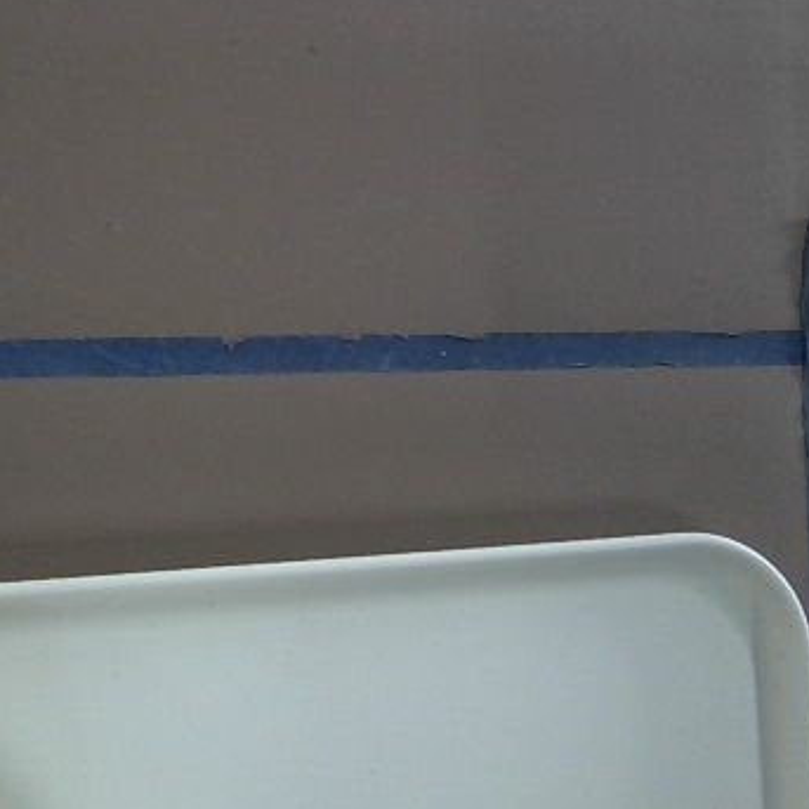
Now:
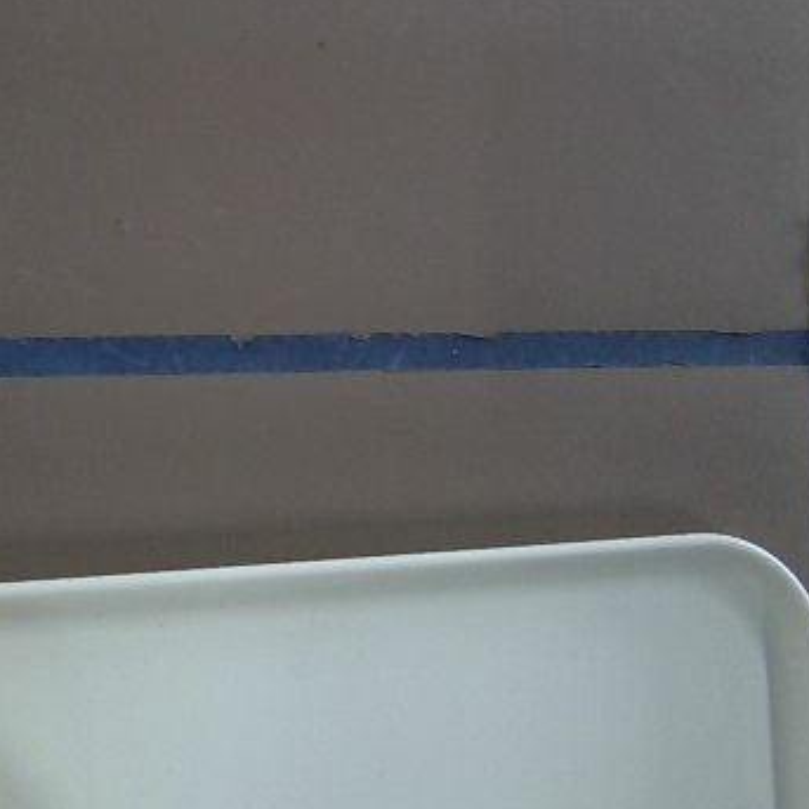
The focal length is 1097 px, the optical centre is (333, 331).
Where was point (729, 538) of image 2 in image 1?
[717, 538]
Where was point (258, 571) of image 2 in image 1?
[248, 571]
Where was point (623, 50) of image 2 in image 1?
[610, 54]
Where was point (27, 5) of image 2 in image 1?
[18, 11]
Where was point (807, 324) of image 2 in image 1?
[794, 325]
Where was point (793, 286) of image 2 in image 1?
[779, 287]
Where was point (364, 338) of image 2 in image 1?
[353, 340]
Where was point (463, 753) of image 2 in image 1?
[452, 751]
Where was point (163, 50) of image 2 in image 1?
[154, 55]
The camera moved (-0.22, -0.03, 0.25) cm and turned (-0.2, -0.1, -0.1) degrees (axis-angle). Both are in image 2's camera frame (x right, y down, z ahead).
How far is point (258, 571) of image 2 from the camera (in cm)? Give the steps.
In image 1: (248, 571)
Lens distortion: small
With the camera's turn undone = (248, 571) rotated by (0.2, 0.1, 0.1) degrees = (250, 567)
Parallax in x = 250 - 258 = -8 px, too small to triangulate
Depth ≈ 27.3 cm
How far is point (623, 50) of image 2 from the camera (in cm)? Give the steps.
In image 1: (610, 54)
Lens distortion: small
With the camera's turn undone = (610, 54) rotated by (0.2, 0.1, 0.1) degrees = (613, 50)
Parallax in x = 613 - 623 = -10 px
Pixels from centre = 613 - 333 = 280 px
Depth = (focal length · move right - pixels from centre · move ahead) / parallax = (1097 · (-0.22) - 280 · 0.25) / (-10) = (-241.34 - 70) / (-10) = -311.34 / (-10) = 31.1 cm
